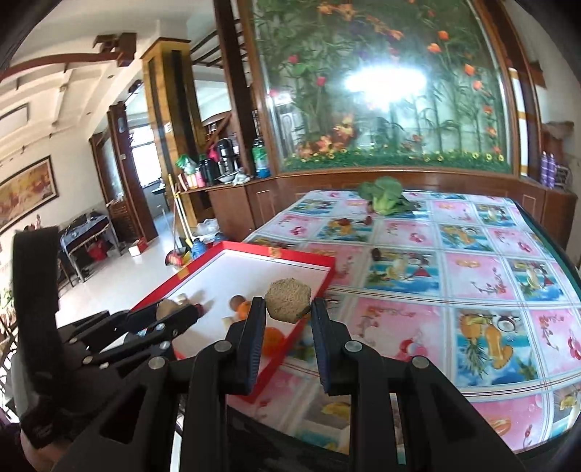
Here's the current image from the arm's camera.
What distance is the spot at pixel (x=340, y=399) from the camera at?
around 17.6 cm
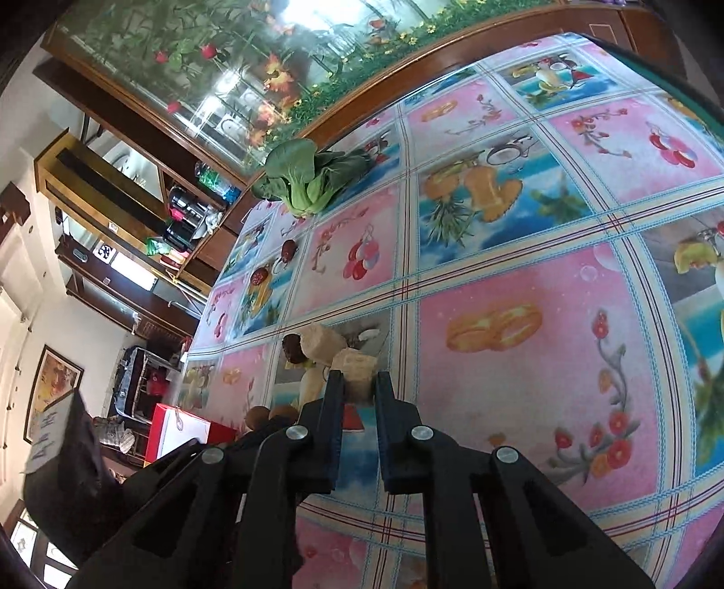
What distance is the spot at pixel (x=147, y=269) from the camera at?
around 185.9 cm
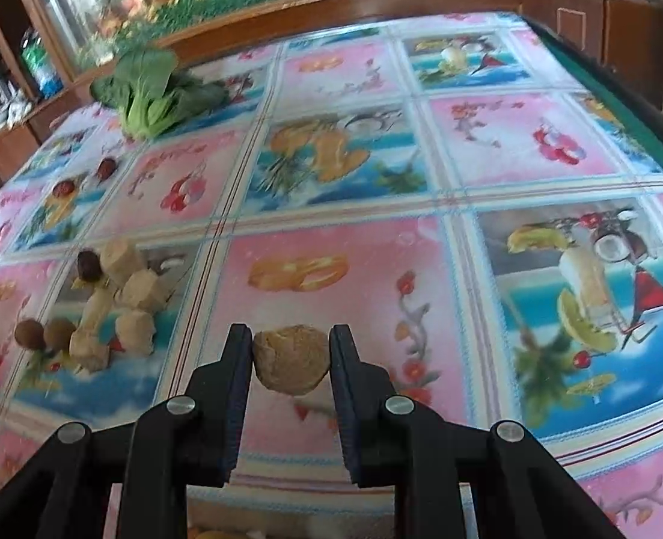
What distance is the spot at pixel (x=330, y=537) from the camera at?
around 11.2 cm
